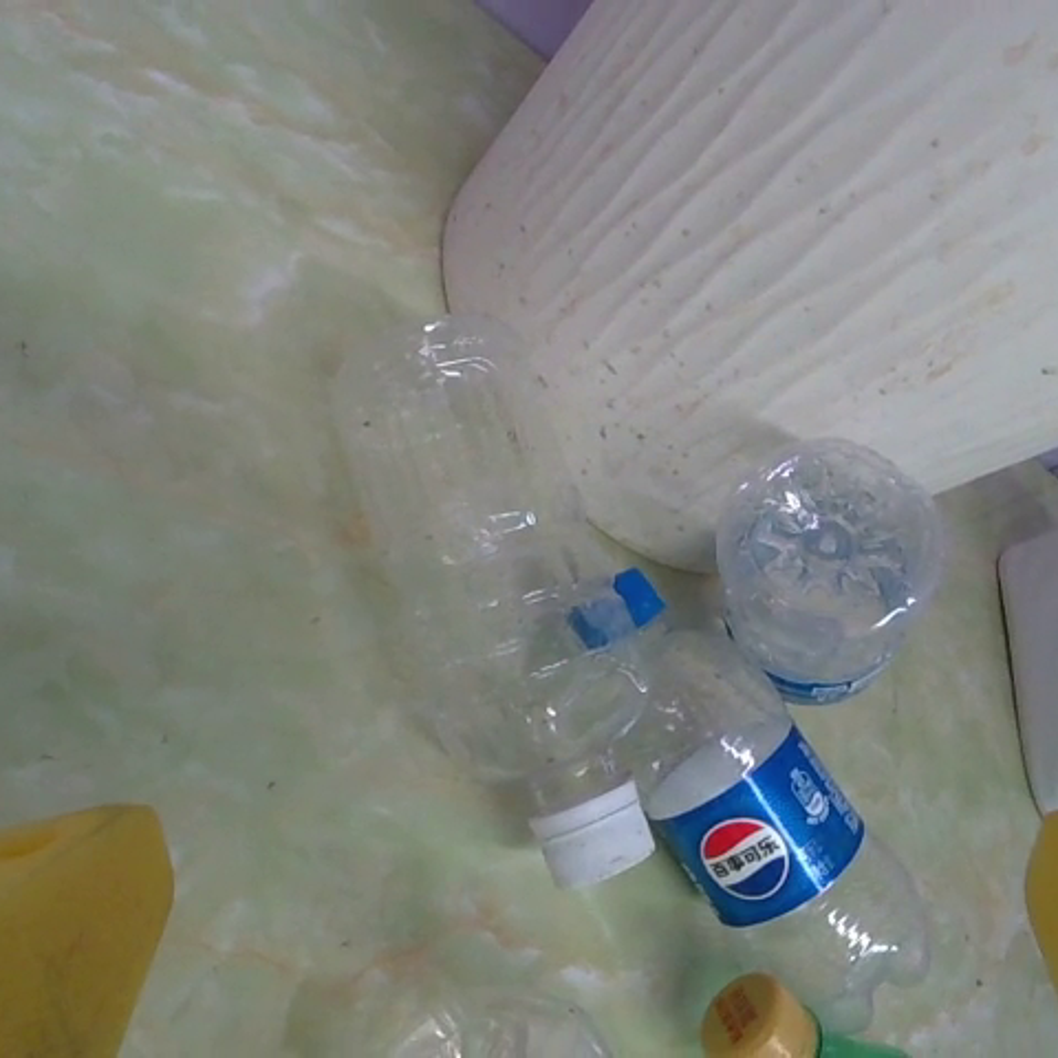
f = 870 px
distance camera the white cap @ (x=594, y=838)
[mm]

228 mm

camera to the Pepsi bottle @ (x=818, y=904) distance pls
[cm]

25.9 cm

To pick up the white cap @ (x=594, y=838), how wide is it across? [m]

0.020 m

